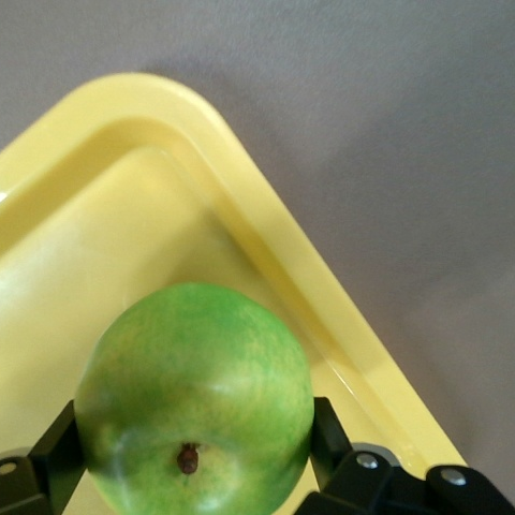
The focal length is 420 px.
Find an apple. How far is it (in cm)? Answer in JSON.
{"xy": [194, 408], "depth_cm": 11.5}
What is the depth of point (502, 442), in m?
0.225
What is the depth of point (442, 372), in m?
0.210
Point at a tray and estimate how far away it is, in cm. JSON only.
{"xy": [130, 193], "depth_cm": 17.0}
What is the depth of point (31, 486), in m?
0.099
